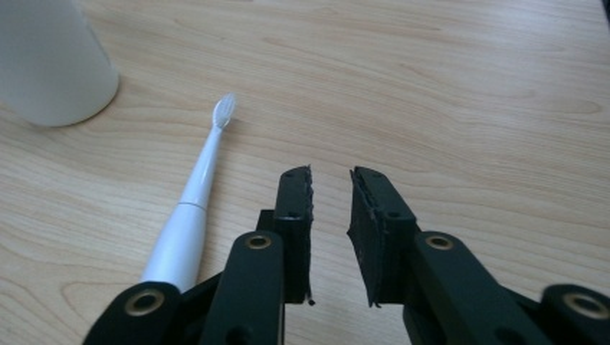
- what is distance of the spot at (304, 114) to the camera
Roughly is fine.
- It's 9 inches away.
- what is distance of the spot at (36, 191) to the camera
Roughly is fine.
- It's 8 inches away.
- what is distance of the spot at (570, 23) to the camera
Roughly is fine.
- It's 11 inches away.
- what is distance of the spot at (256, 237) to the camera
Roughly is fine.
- It's 3 inches away.
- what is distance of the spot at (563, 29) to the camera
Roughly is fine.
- It's 11 inches away.
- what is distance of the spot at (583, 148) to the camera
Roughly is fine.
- It's 8 inches away.
